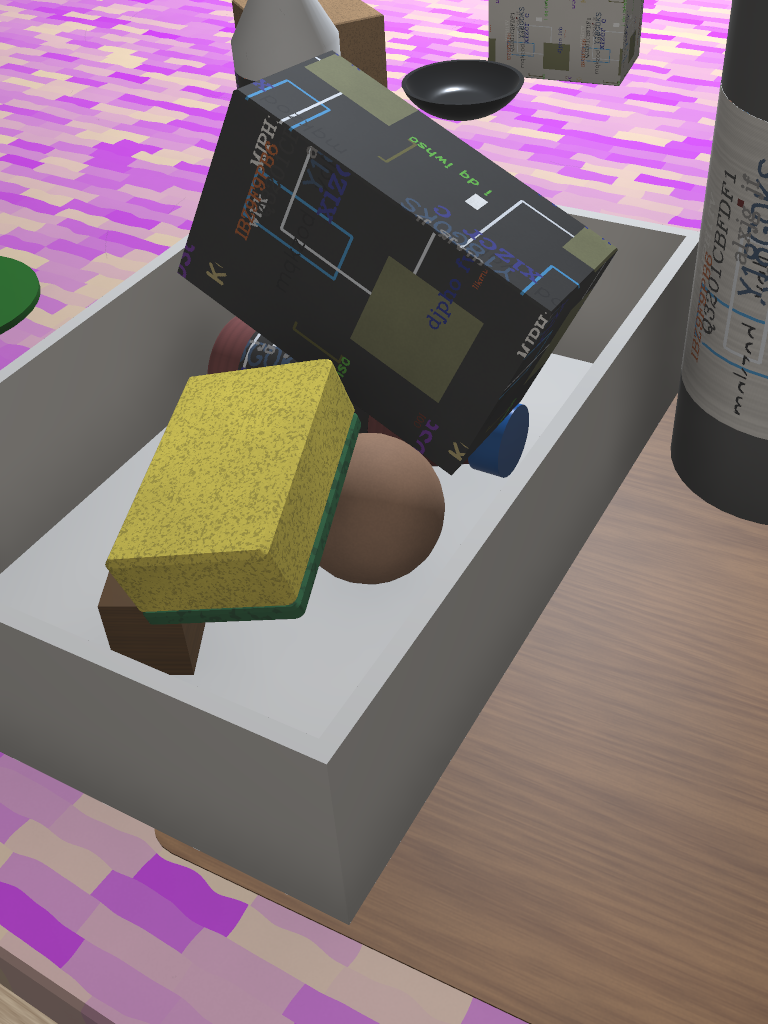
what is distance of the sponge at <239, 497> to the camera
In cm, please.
About 35.3cm from the camera.
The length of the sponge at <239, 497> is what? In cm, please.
I make the sponge at <239, 497> about 9.2cm.
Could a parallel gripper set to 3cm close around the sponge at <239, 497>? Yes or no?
no
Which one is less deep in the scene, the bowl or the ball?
It's the ball.
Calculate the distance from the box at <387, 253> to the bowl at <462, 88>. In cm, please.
47.4cm
